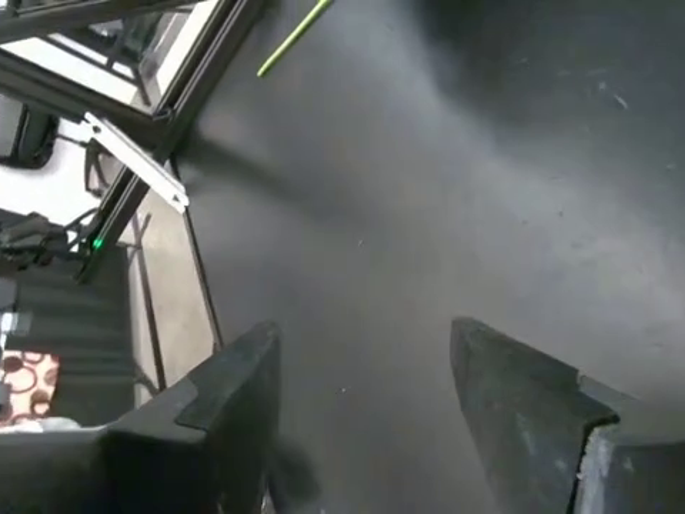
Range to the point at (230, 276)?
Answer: Roughly 43.7 cm from the viewpoint.
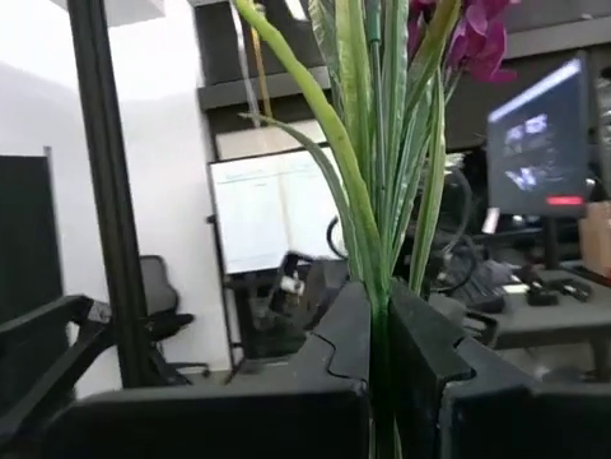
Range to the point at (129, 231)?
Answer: Roughly 55.9 cm from the viewpoint.
